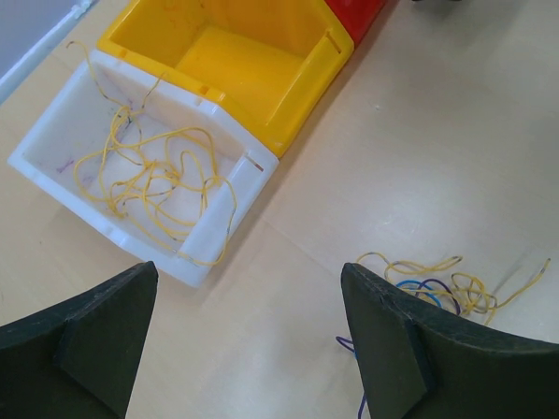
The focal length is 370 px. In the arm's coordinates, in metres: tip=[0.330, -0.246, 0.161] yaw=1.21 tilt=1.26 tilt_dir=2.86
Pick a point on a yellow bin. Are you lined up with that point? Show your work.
Yellow bin: pixel (263, 58)
Going straight down, the gripper lands at: (303, 314)
Gap right in the picture ~ -0.025 m
Gap up in the picture ~ 0.246 m
Picture right, in the arm's axes = (cos(yaw), sin(yaw)) = (cos(1.21), sin(1.21)) = (0.353, 0.936)
Picture up, in the arm's axes = (-sin(yaw), cos(yaw)) = (-0.936, 0.353)
Move = gap right * picture right + gap up * picture up = -0.025 * (0.353, 0.936) + 0.246 * (-0.936, 0.353) = (-0.239, 0.063) m
Target = tip + move = (0.330, -0.246) + (-0.239, 0.063) = (0.091, -0.183) m
Length of the move = sqrt((-0.239)**2 + 0.063**2) = 0.247 m
Lined up (within 0.02 m)? 0.247 >= 0.02, so no
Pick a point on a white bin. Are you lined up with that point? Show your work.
White bin: pixel (71, 130)
Going straight down, the gripper lands at: (303, 314)
Gap right in the picture ~ -0.184 m
Gap up in the picture ~ 0.156 m
Picture right, in the arm's axes = (cos(yaw), sin(yaw)) = (cos(1.21), sin(1.21)) = (0.353, 0.936)
Picture up, in the arm's axes = (-sin(yaw), cos(yaw)) = (-0.936, 0.353)
Move = gap right * picture right + gap up * picture up = -0.184 * (0.353, 0.936) + 0.156 * (-0.936, 0.353) = (-0.211, -0.117) m
Target = tip + move = (0.330, -0.246) + (-0.211, -0.117) = (0.119, -0.363) m
Length of the move = sqrt((-0.211)**2 + (-0.117)**2) = 0.241 m
Lined up (within 0.02 m)? 0.241 >= 0.02, so no
